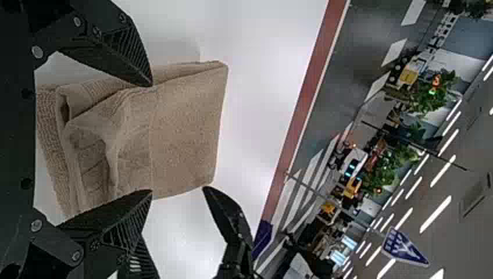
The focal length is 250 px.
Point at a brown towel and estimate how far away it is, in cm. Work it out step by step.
Pixel: (129, 136)
Edges: (44, 153), (219, 125)
Span in pixels = sqrt((219 - 44)^2 + (153 - 125)^2) = 177 px
True span ≈ 19.2 cm
Distance from the camera = focal length * true span / span in pixels = 250 * 19.2 / 177 = 27.1 cm
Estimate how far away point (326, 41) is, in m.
2.737
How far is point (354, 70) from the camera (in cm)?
405.6
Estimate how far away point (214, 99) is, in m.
0.321
